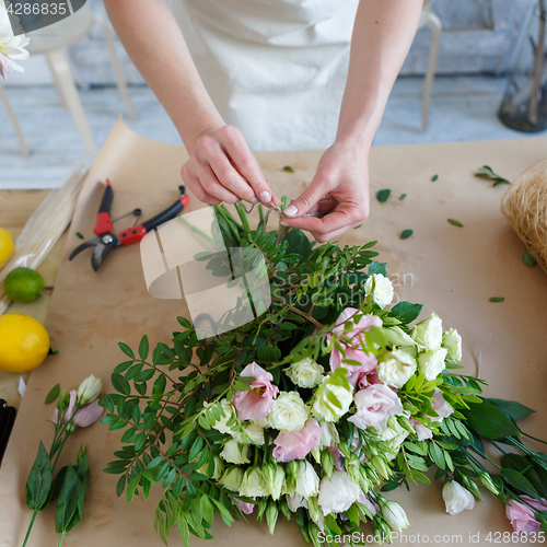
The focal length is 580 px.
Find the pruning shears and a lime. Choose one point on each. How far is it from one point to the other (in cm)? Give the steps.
Pruning shears: at (127, 234), depth ≈ 87.9 cm
Lime: at (23, 284), depth ≈ 81.0 cm
Gap in the image plane ≈ 14.9 cm
Depth gap = 87.9 - 81.0 = 6.9 cm
Straight-line distance = sqrt(gap in the image plane^2 + depth gap^2) = sqrt(14.9^2 + 6.9^2) = 16.4 cm
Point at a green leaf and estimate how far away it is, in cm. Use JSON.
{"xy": [38, 480], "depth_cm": 66.0}
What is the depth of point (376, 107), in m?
0.754
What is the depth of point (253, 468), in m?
0.596
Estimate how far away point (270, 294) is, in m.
0.660
